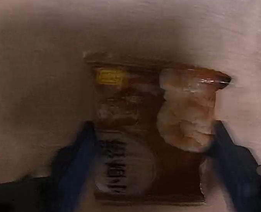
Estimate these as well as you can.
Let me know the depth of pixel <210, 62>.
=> 11.2cm
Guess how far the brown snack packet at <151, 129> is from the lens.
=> 10.4cm
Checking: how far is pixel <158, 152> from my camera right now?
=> 10.7cm
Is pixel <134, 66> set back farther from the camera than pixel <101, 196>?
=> no
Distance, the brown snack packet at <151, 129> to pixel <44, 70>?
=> 5.7cm
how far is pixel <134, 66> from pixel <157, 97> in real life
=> 1.6cm
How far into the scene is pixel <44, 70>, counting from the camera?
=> 10.9cm
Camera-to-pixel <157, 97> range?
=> 9.9cm
